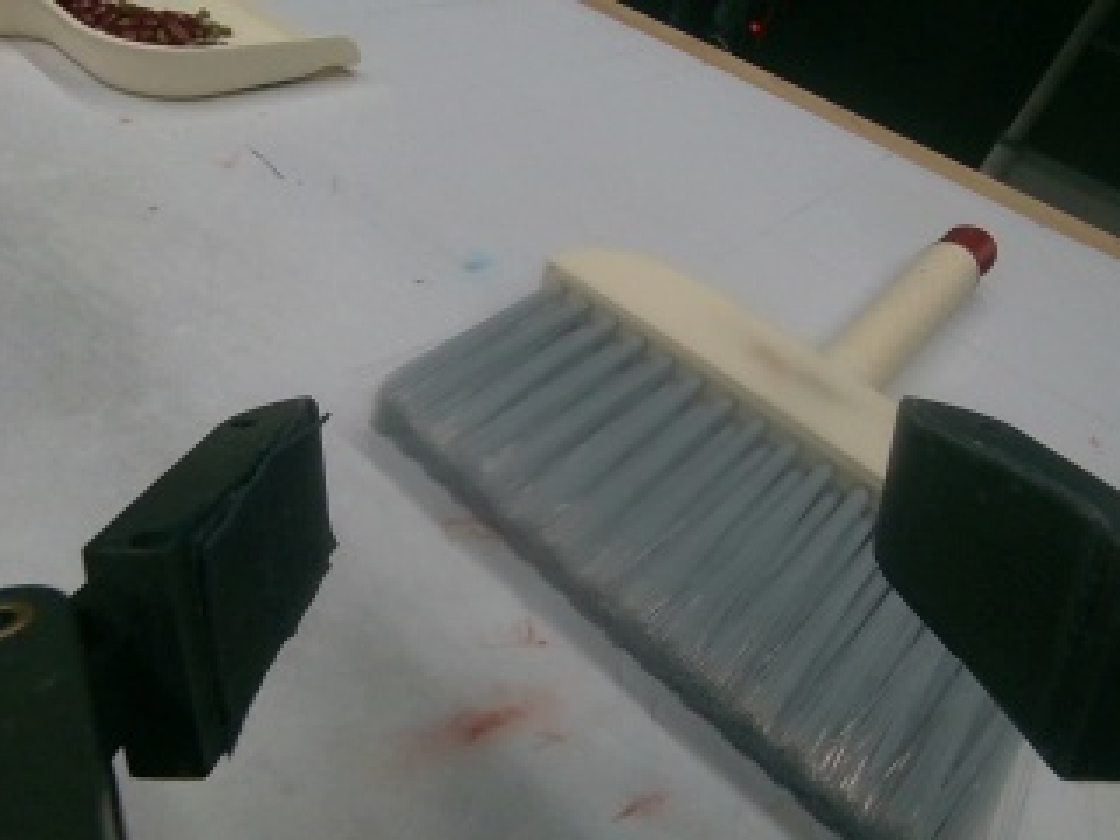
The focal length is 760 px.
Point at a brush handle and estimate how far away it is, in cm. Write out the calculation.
Pixel: (922, 299)
Edges: (894, 283), (936, 325)
Span in pixels = sqrt((936 - 894)^2 + (325 - 283)^2) = 59 px
True span ≈ 2.0 cm
Depth = focal length * true span / span in pixels = 760 * 2.0 / 59 = 25.8 cm
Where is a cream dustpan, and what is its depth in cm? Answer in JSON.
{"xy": [271, 54], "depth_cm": 29.8}
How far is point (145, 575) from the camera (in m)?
0.064
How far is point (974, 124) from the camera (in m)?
1.508
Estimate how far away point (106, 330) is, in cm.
19.2
